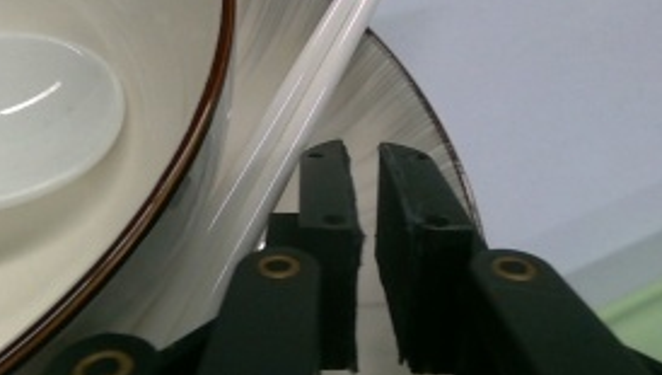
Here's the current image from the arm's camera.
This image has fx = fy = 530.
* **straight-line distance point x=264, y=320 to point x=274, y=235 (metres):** 0.021
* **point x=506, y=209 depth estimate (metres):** 0.150
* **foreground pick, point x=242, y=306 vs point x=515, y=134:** point x=242, y=306
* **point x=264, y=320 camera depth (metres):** 0.062
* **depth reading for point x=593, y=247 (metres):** 0.151
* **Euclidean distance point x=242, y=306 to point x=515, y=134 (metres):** 0.121
